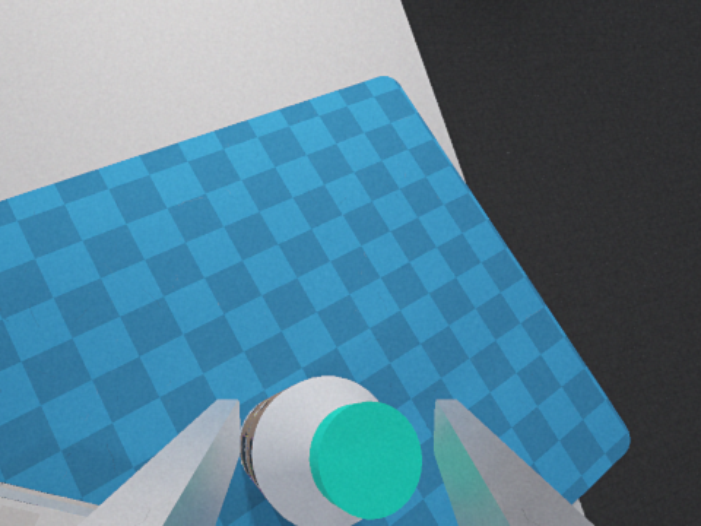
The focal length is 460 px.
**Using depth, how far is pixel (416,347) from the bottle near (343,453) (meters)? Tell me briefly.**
roughly 0.204m

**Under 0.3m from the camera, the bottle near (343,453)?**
Yes.

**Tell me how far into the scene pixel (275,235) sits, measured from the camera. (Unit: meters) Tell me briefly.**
0.322m from the camera.

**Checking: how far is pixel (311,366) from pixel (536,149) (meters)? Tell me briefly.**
I'd say 1.685m.

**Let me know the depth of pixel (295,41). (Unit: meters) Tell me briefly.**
Somewhere near 0.384m.

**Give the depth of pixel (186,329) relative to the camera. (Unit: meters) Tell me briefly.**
Approximately 0.285m.

